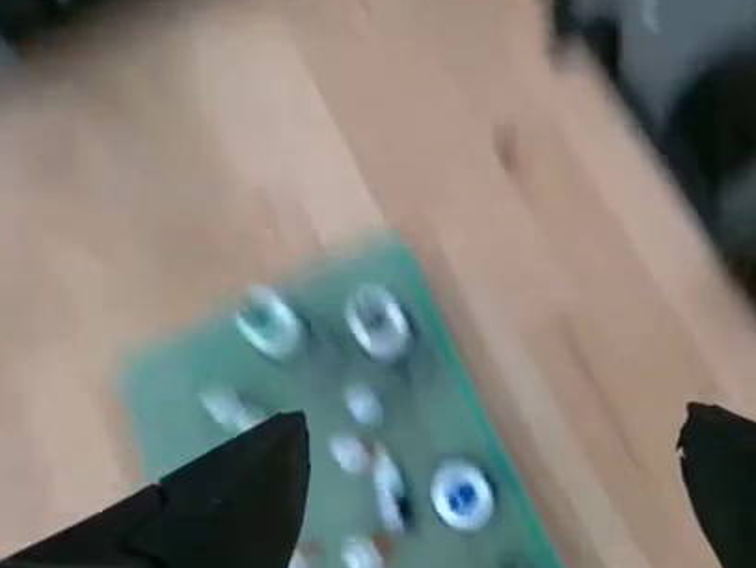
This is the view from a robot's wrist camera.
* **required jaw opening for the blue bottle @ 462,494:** 4.3 centimeters
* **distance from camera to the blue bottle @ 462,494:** 37.0 centimeters
